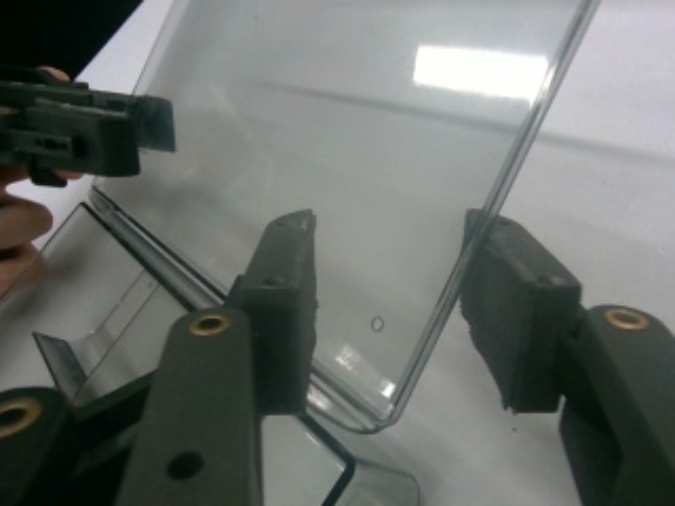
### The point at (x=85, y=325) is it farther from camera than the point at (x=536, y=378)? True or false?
True.

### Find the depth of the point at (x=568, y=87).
6.1 inches.

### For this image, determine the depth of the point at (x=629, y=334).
2.6 inches.

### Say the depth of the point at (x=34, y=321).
8.3 inches.

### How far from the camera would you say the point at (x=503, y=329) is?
3.1 inches.

